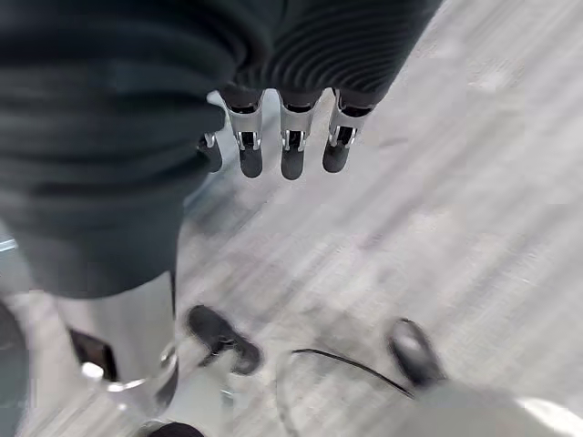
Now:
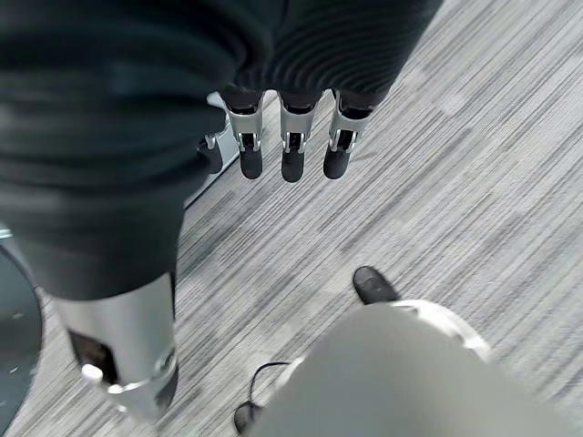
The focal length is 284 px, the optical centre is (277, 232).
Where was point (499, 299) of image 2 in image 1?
[537, 303]
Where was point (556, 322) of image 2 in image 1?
out of view
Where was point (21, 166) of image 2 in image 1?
on the gripper
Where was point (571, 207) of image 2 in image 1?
out of view
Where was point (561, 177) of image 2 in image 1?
out of view
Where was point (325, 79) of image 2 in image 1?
on the gripper
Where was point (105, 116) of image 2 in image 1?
on the gripper
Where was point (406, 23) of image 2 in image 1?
on the gripper
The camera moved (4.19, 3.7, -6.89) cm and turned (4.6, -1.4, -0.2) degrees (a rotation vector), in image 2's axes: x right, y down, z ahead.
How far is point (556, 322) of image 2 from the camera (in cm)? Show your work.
In image 1: out of view, so can't triangulate
Depth by eye: about 50.1 cm
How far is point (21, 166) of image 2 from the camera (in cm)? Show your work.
In image 1: it moves with the camera, so can't triangulate
Depth by eye: about 4.6 cm
